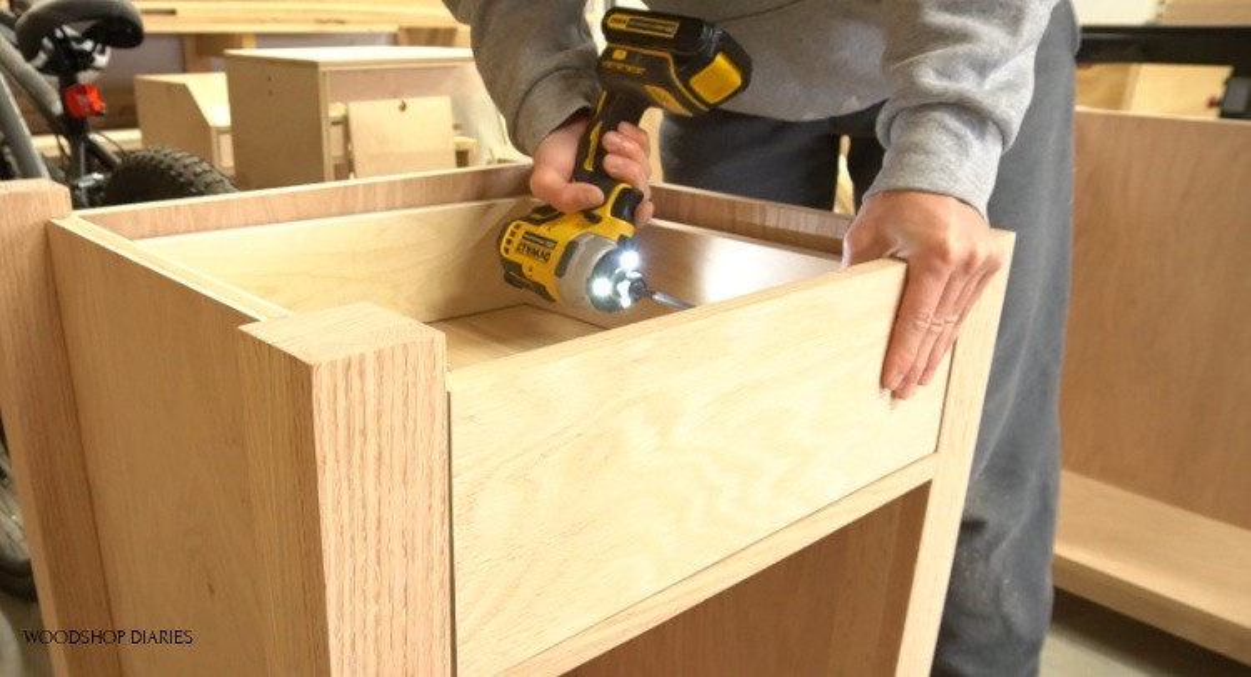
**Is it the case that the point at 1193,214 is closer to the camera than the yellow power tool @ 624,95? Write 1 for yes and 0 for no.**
0

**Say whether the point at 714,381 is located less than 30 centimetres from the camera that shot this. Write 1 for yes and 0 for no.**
0

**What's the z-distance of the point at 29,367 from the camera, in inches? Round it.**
32 inches

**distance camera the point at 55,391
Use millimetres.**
826 millimetres

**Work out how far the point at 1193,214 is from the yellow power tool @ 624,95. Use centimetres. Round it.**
64 centimetres

